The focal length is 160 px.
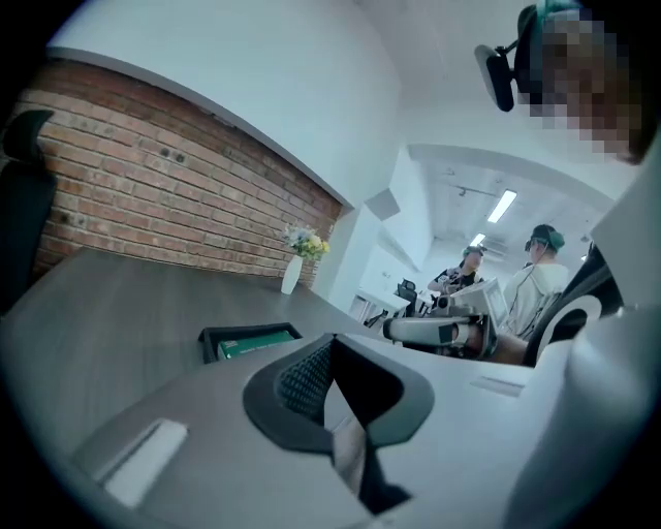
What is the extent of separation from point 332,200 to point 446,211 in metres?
3.691

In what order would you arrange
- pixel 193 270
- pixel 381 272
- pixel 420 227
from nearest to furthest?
1. pixel 193 270
2. pixel 381 272
3. pixel 420 227

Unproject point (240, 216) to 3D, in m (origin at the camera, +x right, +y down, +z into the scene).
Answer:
(-0.455, -0.222, 0.685)

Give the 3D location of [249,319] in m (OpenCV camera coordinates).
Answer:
(-0.268, 0.187, 0.450)

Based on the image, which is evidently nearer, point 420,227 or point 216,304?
point 216,304

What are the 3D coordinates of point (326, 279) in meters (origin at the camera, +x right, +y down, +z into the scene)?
(-0.046, 0.137, 1.190)

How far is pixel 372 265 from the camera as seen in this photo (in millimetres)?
2024

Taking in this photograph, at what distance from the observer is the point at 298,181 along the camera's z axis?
856 mm

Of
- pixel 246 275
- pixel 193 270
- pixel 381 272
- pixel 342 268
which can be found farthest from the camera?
pixel 381 272

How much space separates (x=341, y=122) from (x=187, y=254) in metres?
1.085

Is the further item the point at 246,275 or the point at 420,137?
the point at 420,137

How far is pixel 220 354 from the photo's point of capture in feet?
0.681

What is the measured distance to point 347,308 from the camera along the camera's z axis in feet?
4.626

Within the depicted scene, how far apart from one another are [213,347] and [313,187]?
97.5 cm

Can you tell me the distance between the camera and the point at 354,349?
8.7 cm

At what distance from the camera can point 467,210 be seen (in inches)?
111.10

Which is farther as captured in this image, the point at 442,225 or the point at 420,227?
the point at 442,225

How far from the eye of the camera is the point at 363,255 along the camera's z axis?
4.340 feet

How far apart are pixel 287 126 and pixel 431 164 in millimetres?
2642

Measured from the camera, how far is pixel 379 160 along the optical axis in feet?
3.430

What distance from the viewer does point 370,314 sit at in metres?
2.279

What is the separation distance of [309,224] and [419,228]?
261.8 cm

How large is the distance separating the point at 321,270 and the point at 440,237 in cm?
494.7
